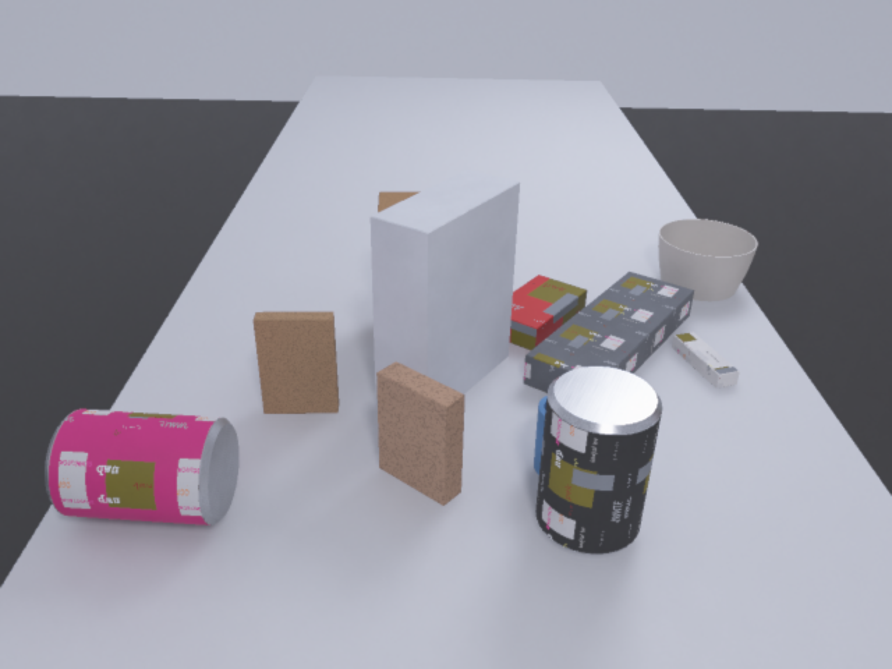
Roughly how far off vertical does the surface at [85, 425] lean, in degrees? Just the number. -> 83
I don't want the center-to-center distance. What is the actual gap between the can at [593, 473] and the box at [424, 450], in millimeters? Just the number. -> 57
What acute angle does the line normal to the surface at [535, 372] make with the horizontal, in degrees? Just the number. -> 0
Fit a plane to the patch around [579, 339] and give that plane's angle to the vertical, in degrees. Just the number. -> 90
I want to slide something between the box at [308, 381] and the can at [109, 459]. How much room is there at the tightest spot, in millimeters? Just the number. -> 80
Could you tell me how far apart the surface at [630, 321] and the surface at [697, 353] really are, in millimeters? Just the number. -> 68
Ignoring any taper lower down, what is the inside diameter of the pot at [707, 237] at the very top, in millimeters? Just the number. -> 102
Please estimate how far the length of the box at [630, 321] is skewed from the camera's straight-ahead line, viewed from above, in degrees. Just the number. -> 35
